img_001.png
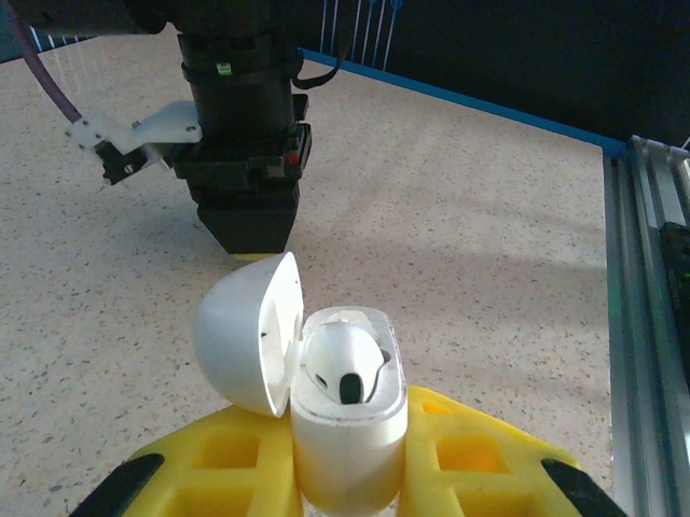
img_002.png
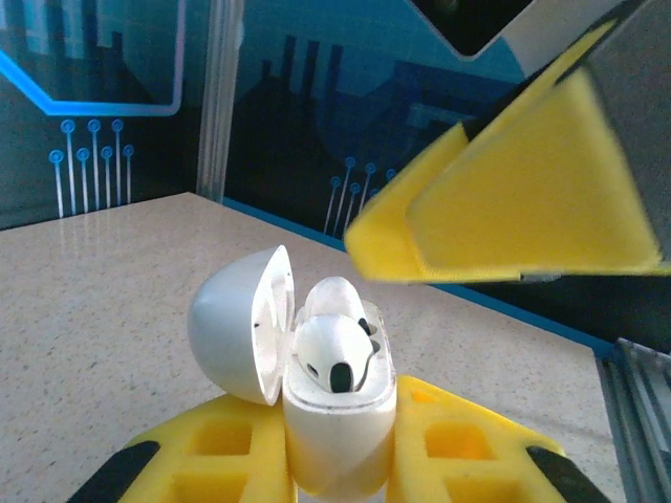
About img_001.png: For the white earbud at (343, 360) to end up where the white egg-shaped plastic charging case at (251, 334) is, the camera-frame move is 0.5 in to the left, 0.2 in up and 0.2 in back.
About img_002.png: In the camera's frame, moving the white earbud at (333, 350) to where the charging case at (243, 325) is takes 0.5 in to the left, 0.2 in up and 0.2 in back.
